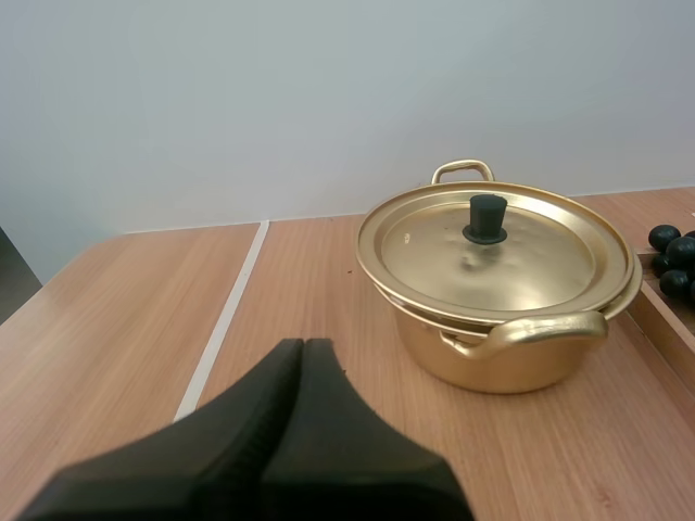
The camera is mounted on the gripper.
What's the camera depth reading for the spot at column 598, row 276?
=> About 9.3in.
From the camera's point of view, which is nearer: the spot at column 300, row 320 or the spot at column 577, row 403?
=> The spot at column 577, row 403.
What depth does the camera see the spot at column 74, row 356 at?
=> About 13.4in.
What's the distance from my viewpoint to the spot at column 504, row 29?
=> About 15.2in.
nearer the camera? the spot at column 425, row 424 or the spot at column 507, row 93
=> The spot at column 425, row 424.
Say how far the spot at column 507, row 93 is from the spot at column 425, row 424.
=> About 13.0in.
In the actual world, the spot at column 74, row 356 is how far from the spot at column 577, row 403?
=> About 14.7in.
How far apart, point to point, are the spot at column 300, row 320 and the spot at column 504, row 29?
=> About 12.7in.
